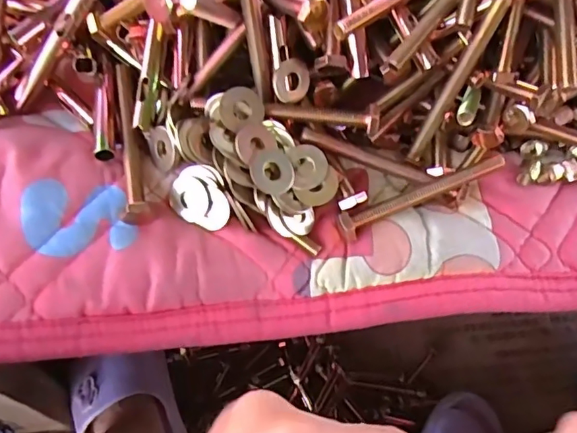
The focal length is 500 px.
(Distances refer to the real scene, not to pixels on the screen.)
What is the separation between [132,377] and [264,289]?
30.5cm

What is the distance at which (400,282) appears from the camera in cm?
27.3

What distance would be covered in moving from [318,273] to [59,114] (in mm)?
186

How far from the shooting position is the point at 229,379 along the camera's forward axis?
0.645m

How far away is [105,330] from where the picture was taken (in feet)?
0.853

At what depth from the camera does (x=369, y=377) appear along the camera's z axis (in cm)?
67.7

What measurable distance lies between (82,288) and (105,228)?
0.034 meters

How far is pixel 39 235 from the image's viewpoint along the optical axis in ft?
0.858

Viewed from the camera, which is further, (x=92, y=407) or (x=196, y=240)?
(x=92, y=407)

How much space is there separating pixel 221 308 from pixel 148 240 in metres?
0.053

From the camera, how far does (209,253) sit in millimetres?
269

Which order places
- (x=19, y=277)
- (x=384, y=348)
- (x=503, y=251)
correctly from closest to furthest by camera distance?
(x=19, y=277) → (x=503, y=251) → (x=384, y=348)

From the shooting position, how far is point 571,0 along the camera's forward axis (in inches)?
10.64

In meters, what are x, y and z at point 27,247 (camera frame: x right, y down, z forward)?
(-0.135, 0.016, 0.259)

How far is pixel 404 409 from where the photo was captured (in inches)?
25.54

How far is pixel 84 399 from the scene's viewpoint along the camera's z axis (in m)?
0.500

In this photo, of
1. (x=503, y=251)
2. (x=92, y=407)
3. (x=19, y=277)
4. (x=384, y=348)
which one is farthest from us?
(x=384, y=348)

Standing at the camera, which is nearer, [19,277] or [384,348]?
[19,277]

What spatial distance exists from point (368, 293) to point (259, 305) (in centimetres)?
6.0

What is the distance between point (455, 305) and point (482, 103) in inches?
4.99

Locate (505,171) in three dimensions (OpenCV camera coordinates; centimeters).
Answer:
(13.4, -2.7, 31.0)

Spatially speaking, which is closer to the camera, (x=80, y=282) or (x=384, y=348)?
(x=80, y=282)

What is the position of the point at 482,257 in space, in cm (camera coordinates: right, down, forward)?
(10.9, 2.3, 28.1)
